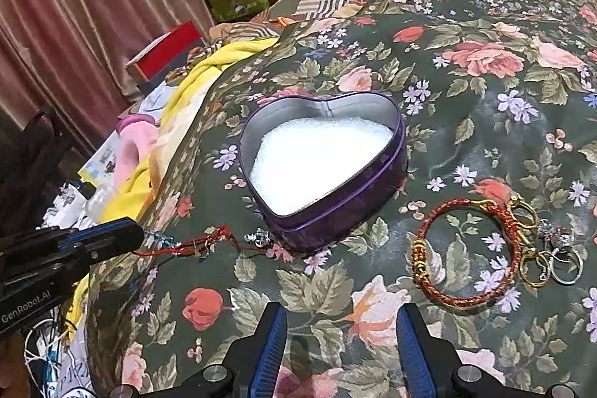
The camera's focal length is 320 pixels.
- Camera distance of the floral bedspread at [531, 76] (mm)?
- 181 mm.
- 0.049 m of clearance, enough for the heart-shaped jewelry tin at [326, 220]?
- Nope.
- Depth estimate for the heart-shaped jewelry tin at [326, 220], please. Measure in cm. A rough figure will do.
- 16 cm.
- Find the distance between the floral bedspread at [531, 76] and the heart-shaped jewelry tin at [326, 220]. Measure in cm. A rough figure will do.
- 18 cm.
